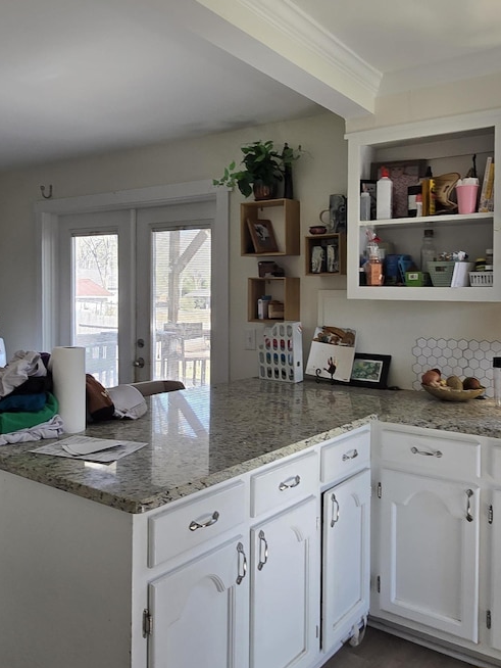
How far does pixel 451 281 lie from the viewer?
2.60 meters

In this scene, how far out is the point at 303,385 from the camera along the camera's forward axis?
3.02 m

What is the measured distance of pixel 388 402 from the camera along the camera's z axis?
258 centimetres

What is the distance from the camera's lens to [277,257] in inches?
133

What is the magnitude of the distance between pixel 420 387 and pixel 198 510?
5.53 ft

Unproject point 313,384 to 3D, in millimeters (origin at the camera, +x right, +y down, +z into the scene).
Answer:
(321, 255, 3051)

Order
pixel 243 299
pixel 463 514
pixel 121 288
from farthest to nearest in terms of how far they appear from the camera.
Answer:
pixel 121 288 → pixel 243 299 → pixel 463 514

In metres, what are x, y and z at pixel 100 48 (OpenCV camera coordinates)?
(-0.61, -1.15, 2.35)

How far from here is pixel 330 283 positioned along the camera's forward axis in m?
3.17

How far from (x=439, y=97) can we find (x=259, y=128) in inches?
44.8

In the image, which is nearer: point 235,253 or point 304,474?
point 304,474

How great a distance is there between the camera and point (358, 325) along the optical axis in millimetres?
3077

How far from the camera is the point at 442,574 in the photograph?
228 cm

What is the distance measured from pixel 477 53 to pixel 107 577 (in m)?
2.34

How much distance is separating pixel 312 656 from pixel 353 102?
2180mm

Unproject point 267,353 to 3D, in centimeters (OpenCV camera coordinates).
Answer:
(9, 10, 313)

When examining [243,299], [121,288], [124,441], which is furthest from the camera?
[121,288]

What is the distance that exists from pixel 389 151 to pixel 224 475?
1.99m

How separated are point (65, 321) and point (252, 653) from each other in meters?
3.42

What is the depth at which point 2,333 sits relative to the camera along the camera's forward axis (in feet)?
16.3

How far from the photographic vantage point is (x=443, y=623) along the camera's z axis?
2.28 metres

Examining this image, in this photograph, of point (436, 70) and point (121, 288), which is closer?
point (436, 70)

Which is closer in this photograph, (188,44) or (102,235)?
(188,44)
